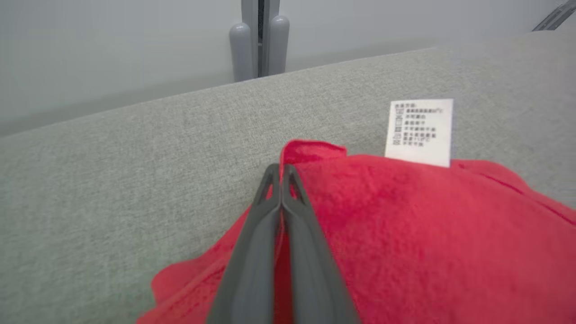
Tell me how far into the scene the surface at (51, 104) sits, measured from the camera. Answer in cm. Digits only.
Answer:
36.9
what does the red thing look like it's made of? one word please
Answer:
fabric
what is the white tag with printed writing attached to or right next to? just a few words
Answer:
the red cloth
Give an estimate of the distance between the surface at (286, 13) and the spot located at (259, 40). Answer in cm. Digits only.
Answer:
6.6
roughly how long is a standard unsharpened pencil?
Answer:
about 19 cm
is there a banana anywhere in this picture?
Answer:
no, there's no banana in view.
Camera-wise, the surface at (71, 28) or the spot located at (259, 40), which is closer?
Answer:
surface at (71, 28)
